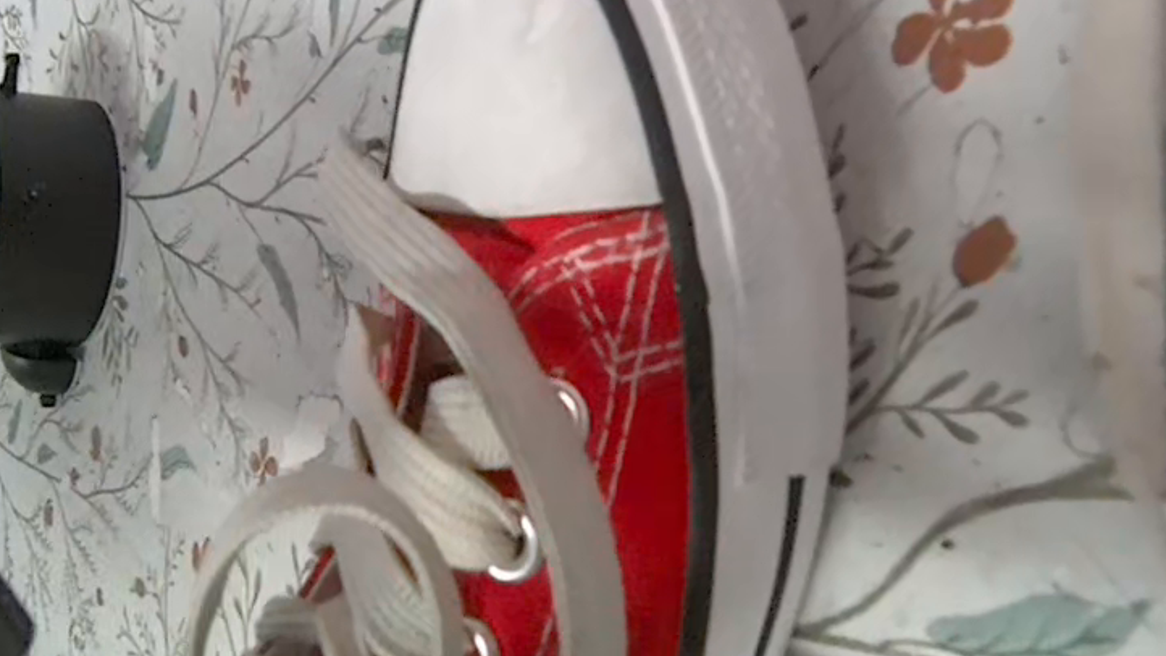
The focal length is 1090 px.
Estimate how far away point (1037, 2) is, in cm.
14.1
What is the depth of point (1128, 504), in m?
0.129
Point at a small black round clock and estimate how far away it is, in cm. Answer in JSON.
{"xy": [28, 172], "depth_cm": 36.3}
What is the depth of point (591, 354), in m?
0.140
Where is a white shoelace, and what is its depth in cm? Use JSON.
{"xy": [1126, 25], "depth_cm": 13.2}
